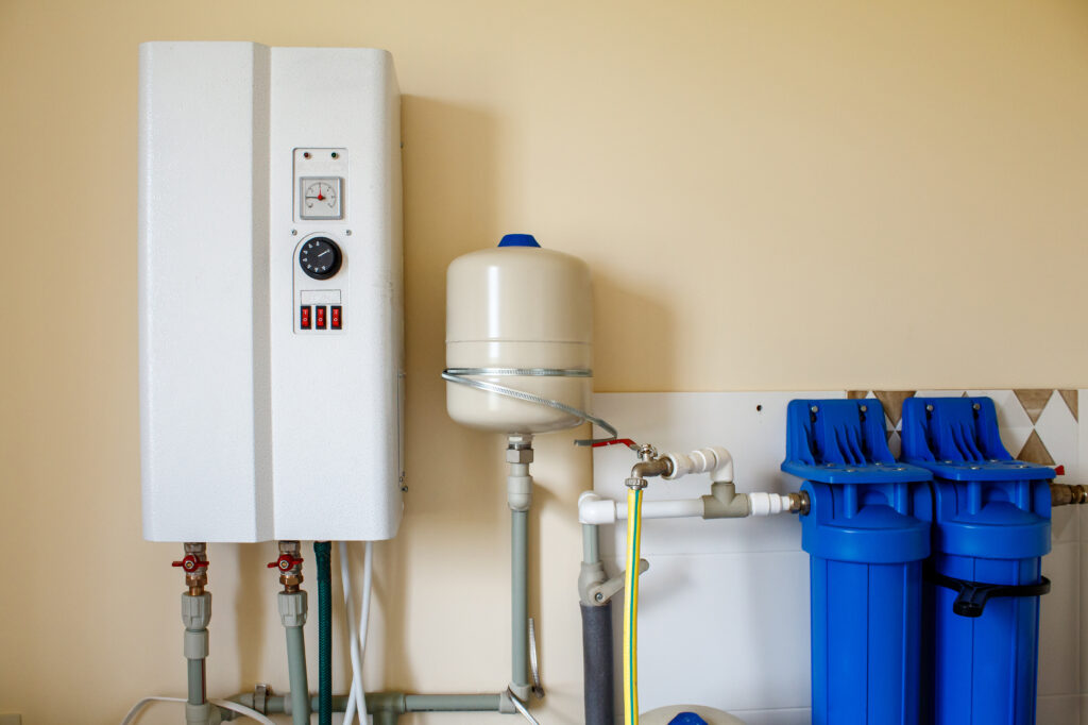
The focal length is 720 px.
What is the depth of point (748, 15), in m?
1.091
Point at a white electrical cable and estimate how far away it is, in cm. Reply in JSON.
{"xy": [353, 645], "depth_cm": 100.1}
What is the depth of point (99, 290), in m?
1.044
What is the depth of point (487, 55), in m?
1.067
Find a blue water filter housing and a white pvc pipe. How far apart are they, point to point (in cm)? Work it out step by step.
Blue water filter housing: at (861, 561), depth ≈ 91.3 cm
White pvc pipe: at (648, 509), depth ≈ 96.5 cm
Gap in the image plane ≈ 26.7 cm
Depth gap = 96.5 − 91.3 = 5.2 cm
Distance = √(gap in the image plane² + depth gap²) = √(26.7² + 5.2²) = 27.2 cm
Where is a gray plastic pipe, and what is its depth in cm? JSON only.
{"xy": [388, 704], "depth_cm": 102.9}
